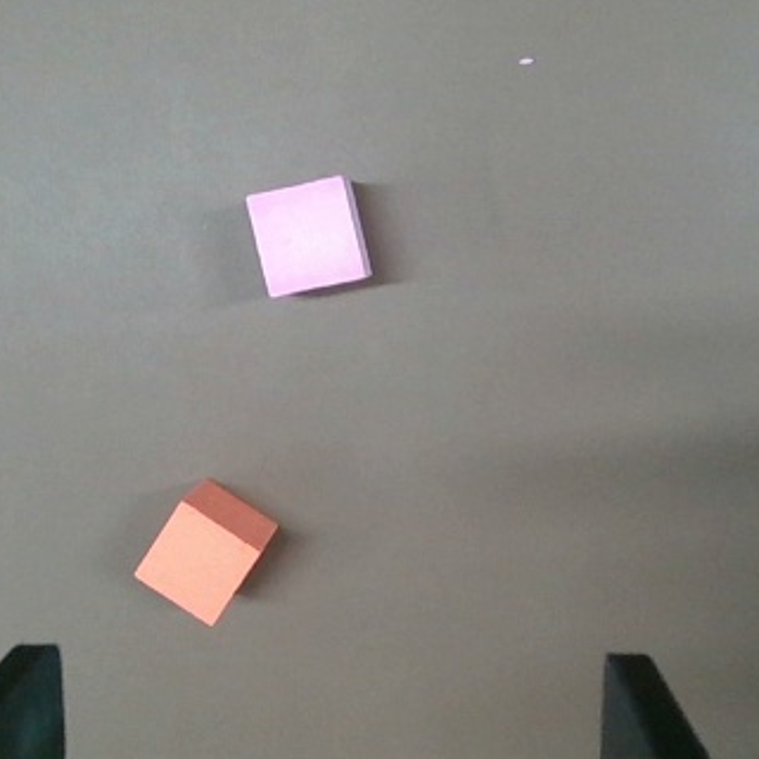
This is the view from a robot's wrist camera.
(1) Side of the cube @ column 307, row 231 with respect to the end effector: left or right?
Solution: Left
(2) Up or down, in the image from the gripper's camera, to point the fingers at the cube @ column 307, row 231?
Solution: Up
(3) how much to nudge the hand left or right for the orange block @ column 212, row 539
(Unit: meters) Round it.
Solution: Left by 0.10 m
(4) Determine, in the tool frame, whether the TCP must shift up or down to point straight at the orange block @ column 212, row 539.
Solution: Down
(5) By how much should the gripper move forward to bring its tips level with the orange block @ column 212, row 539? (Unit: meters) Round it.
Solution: 0.40 m
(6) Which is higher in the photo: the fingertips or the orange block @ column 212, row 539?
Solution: The orange block @ column 212, row 539
